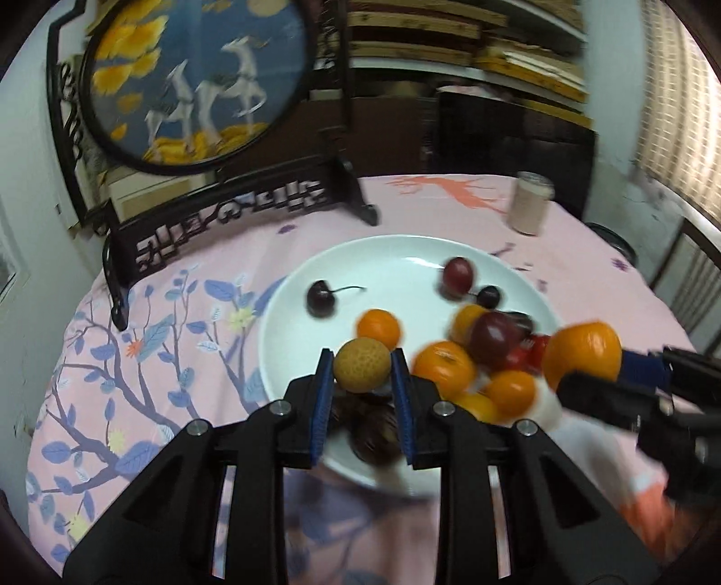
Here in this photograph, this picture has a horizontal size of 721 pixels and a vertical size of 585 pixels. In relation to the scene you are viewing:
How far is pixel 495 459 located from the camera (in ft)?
0.208

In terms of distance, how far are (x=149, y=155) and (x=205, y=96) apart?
0.095 metres

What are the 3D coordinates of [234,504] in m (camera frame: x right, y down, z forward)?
(-0.027, 0.047, 0.041)

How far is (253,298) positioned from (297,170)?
0.198 metres

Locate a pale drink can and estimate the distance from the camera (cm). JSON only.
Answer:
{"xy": [532, 209], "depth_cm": 35.2}

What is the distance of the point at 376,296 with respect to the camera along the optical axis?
0.272 metres

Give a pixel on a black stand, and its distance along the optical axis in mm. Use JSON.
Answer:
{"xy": [194, 80], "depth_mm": 210}

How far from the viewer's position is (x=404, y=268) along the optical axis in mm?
296

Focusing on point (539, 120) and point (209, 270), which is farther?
point (539, 120)

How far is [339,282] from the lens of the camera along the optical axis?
0.273m

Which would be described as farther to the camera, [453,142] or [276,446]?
[453,142]

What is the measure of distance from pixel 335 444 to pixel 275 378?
6.0cm

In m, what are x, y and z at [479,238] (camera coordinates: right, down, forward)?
(0.168, -0.066, 0.364)

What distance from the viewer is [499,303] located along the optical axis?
0.774ft

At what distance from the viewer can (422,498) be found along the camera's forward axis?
136 mm

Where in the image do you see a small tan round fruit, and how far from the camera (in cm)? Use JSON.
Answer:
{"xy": [362, 364], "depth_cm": 11.9}

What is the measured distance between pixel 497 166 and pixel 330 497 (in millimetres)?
1285

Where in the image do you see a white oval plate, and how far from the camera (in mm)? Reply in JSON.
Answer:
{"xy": [386, 258], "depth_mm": 299}

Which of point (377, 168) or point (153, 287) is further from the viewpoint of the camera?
point (377, 168)

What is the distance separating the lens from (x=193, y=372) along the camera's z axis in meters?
0.207

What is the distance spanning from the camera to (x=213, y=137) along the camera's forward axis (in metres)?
0.269
